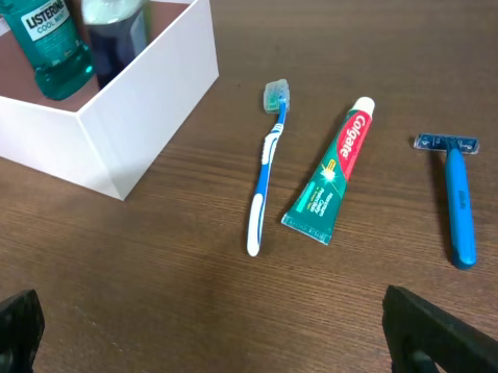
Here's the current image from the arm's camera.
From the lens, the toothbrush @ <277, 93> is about 32.6 centimetres away.
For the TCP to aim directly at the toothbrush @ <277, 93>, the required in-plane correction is 6.9 centimetres to the right and 1.6 centimetres up.
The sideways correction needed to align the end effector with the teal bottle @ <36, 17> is 16.6 centimetres to the left.
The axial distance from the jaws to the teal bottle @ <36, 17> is 29.4 centimetres.
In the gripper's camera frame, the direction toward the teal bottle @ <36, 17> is up.
